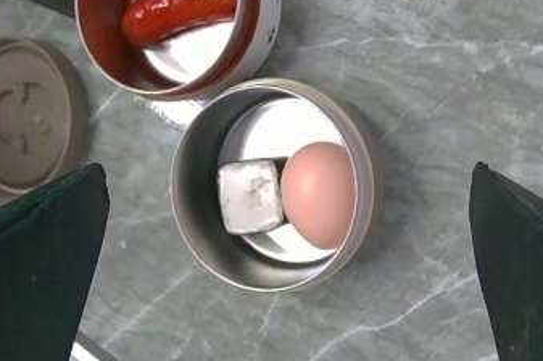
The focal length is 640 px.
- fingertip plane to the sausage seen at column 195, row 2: 20.2 cm
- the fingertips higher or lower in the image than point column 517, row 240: Higher
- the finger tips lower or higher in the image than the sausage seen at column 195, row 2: Lower
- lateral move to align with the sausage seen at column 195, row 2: Left by 6.2 cm
